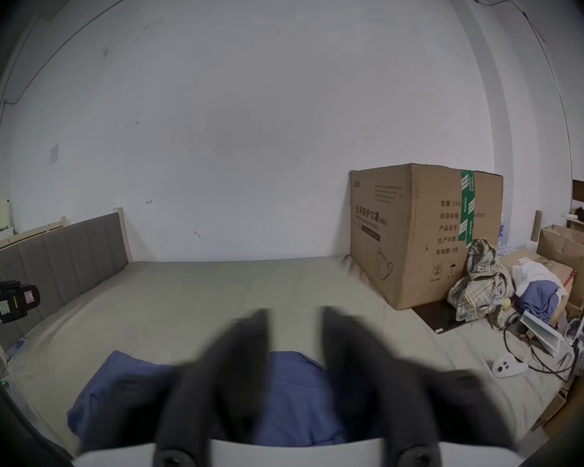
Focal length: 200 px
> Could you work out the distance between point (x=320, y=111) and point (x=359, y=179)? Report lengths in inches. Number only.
18
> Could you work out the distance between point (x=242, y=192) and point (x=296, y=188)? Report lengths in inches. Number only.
12
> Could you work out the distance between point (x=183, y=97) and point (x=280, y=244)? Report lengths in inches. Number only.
43
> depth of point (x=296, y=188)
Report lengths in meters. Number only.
1.10
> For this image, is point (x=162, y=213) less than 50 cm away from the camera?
no
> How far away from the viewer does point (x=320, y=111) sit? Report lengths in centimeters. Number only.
99
